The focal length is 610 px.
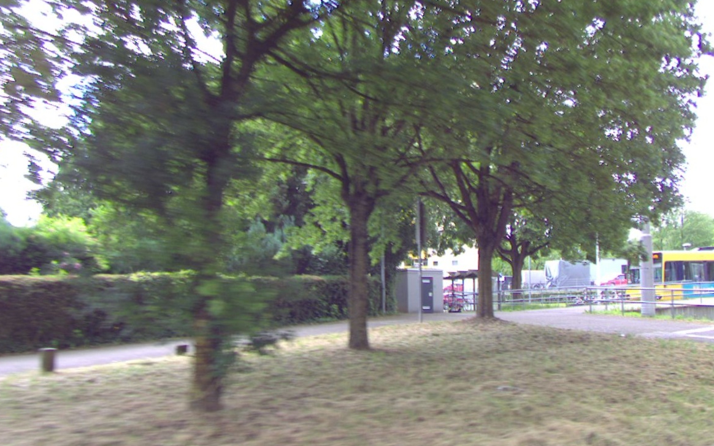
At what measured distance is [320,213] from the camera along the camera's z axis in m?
12.4

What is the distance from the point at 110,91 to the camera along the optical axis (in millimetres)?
4494

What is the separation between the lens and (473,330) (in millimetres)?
12858

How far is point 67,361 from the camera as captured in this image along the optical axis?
33.4 ft

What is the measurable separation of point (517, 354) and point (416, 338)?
257 centimetres

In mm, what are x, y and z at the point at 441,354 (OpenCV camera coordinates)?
(1232, 1867, 8959)

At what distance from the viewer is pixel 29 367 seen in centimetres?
825

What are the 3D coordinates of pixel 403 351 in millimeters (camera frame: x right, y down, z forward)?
(704, 1901, 9345)

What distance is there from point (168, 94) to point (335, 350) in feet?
19.0

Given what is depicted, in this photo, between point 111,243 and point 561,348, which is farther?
point 561,348

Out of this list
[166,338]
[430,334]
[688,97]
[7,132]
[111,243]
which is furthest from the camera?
[688,97]

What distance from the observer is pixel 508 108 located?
14.4 ft

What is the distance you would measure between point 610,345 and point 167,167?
26.6ft

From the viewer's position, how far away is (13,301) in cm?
1168

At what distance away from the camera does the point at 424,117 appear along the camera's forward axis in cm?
621

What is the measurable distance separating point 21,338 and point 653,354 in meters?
11.5

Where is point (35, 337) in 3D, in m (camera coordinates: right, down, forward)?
(-6.57, 2.24, 11.96)

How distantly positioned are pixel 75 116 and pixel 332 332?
10.2 meters

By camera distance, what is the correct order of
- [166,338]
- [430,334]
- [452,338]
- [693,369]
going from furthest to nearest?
[430,334] > [452,338] > [693,369] > [166,338]

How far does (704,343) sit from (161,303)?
413 inches

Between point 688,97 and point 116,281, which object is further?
point 688,97

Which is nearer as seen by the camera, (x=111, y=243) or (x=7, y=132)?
(x=111, y=243)

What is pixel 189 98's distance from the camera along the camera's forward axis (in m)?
4.88
